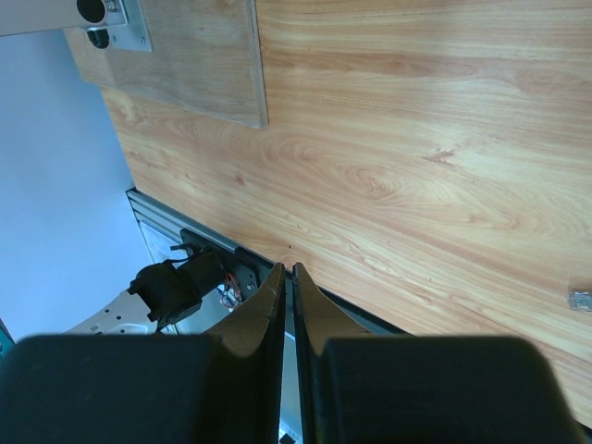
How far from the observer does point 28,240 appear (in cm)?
66.5

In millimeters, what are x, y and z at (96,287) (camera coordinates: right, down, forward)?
(-439, 150, 798)

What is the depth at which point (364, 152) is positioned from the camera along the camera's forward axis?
1.013 feet

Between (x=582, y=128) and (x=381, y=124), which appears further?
(x=381, y=124)

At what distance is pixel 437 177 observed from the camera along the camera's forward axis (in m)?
0.274

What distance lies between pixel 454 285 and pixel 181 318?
15.18 inches

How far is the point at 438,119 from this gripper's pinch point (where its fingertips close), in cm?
17.3

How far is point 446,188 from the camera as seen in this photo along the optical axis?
274mm

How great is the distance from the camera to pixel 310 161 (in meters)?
0.359

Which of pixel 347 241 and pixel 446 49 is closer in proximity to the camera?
pixel 446 49

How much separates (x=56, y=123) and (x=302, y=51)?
550mm

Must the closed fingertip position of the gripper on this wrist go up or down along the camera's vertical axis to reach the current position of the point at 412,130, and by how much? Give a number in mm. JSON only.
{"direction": "up", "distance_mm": 88}

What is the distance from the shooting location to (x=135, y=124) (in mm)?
593

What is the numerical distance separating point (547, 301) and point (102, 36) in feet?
1.695

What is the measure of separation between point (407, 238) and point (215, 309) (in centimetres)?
50.8

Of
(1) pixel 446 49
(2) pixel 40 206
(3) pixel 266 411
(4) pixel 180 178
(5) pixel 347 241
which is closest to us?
(3) pixel 266 411

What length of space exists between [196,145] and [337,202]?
0.771ft

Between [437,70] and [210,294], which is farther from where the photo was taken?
[210,294]

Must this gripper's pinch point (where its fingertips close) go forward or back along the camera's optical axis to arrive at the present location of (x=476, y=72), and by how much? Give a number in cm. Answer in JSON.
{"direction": "forward", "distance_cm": 7.3}

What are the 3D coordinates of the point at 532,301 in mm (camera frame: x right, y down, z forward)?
(183, 62, 270)

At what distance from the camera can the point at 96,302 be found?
0.809 meters

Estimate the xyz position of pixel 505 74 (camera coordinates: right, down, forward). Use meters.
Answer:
(0.128, -0.087, 0.212)

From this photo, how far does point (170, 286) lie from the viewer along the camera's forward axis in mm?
513

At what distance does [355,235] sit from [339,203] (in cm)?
3.7

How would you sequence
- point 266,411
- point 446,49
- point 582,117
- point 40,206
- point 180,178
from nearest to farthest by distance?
point 266,411, point 582,117, point 446,49, point 180,178, point 40,206

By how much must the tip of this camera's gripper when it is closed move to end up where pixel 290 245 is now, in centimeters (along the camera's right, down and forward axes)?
(0.0, 1.2, 30.4)

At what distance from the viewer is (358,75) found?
0.278 meters
